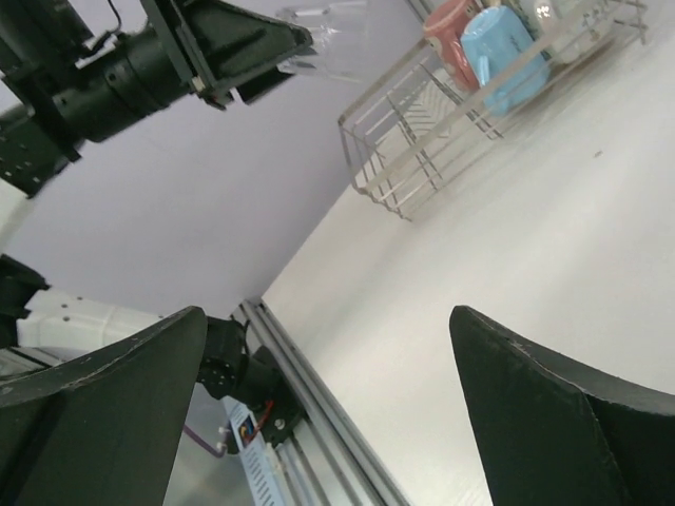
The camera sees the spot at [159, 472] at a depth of 10.9 cm.
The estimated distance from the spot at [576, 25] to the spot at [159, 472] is 59.8 cm.
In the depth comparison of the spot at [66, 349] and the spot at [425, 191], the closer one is the spot at [66, 349].
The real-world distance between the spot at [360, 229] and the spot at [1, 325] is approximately 50.8 cm.
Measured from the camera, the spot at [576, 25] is 48.3 cm away.
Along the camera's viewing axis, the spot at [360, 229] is 72.1 cm out.
